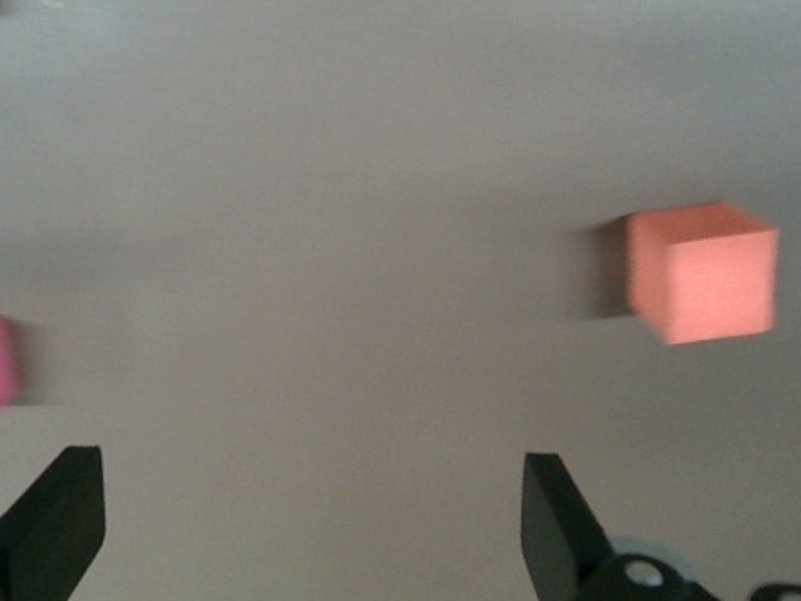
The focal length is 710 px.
Which way should the camera turn, left or right, for the orange block located at <702, 261> to still be visible after whatever is at the centre of the current view has left the frame?
1: right
2: left
Answer: 1: right
From the middle of the image, which direction, right or left, should a sideways sweep go so that it reaches the border having never met the orange block located at <702, 261>?
1: right
2: left
Answer: 2: left
